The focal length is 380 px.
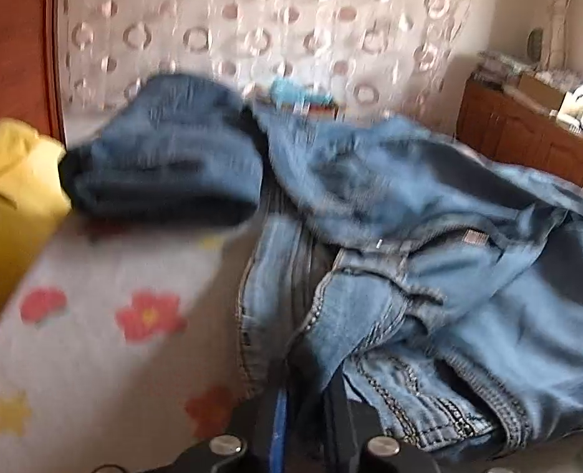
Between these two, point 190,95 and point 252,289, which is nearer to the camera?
point 252,289

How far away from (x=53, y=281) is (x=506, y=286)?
1.076 ft

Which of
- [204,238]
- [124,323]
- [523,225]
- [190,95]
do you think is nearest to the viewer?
[124,323]

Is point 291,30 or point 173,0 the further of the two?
point 291,30

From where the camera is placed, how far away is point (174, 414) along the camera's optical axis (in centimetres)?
16.6

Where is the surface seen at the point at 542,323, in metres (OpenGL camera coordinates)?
(0.177, -0.057, -0.223)

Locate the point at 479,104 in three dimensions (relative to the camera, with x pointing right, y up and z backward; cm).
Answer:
(112.9, 83.1, -204.1)

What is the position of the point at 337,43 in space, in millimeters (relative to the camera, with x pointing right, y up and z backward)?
(246, 1092, -1953)

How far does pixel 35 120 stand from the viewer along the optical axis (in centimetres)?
92.6

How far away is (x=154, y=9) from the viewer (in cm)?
169.1

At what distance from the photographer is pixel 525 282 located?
0.864 feet

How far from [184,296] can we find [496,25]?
2.60 metres

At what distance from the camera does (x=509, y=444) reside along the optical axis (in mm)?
131

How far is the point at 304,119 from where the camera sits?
1.406ft

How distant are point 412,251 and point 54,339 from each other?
238 mm

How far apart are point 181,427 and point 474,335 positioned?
0.548 ft

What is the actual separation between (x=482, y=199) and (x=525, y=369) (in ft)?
0.79

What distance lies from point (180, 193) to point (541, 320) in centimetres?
28.0

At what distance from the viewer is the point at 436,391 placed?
0.15 m

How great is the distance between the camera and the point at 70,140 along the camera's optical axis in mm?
1995

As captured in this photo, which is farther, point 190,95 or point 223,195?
point 190,95

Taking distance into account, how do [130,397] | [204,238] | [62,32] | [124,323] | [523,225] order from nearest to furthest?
[130,397] → [124,323] → [204,238] → [523,225] → [62,32]

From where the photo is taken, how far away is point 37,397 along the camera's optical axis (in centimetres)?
15.7
